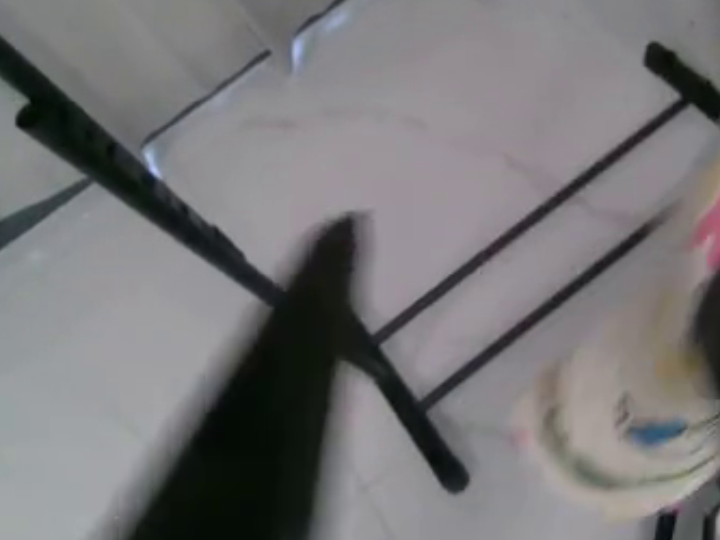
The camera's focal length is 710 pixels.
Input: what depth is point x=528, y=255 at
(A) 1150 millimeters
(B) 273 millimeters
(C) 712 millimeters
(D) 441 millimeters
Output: A
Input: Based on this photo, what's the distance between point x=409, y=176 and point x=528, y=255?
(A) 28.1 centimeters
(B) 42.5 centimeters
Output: A
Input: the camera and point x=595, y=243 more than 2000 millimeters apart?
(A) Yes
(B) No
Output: B
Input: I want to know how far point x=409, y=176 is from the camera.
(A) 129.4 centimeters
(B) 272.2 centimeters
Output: A
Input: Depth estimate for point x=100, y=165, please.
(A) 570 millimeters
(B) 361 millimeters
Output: A
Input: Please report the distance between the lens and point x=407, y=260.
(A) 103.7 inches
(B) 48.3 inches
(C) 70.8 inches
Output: B
